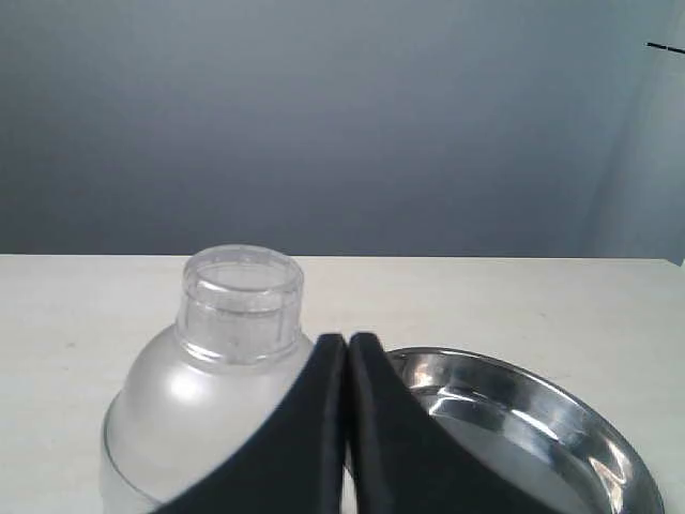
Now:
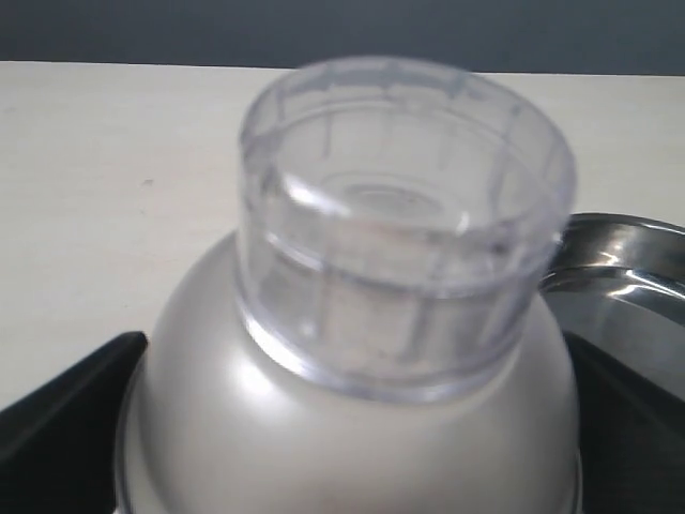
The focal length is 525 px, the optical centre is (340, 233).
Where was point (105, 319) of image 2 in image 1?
[36, 469]
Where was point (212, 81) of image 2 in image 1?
[124, 282]
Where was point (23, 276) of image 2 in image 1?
out of view
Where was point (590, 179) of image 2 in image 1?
[421, 336]
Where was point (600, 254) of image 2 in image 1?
[424, 383]
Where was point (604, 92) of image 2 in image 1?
[430, 276]
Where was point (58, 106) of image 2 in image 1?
out of view
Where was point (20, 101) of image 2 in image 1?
out of view
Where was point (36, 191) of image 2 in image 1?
out of view
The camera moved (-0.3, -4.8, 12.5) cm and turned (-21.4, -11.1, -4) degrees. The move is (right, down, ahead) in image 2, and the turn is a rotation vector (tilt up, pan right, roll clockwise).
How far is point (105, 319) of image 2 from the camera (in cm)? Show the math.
Same point in image 1: (36, 469)
Lens distortion: small
Without the rotation = (36, 469) rotated by (21.4, 11.1, 4) degrees = (171, 234)
Disparity in y = 234 - 319 = -85 px
Pixels from centre = 234 - 233 = 1 px
Depth = (focal length * move down - pixels from centre * move ahead) / disparity = (525 * (-4.8) - 1 * 12.5) / (-85) = (-2520 - 12.5) / (-85) = -2532.5 / (-85) = 29.8 cm
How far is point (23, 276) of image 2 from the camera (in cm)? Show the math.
Same point in image 1: out of view, so can't triangulate
Estimated depth: about 30.8 cm
